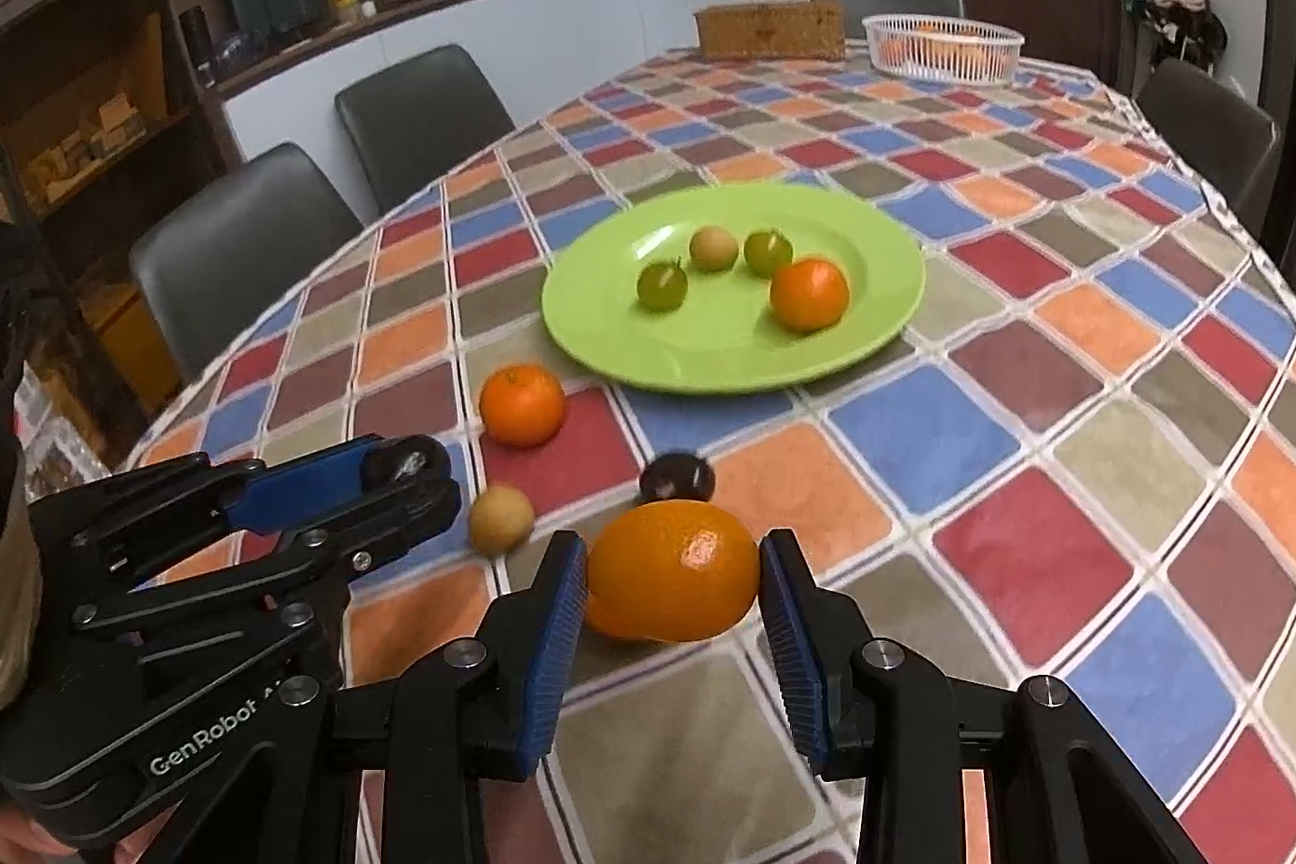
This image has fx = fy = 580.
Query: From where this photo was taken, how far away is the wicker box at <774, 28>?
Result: Maybe 81.8 cm.
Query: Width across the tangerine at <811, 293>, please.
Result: I'd put it at 3.8 cm.
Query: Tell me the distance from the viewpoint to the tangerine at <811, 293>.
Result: It's about 26.5 cm away.
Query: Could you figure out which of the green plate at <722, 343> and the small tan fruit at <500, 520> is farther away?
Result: The green plate is farther.
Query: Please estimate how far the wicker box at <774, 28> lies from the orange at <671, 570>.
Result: About 97.0 cm apart.
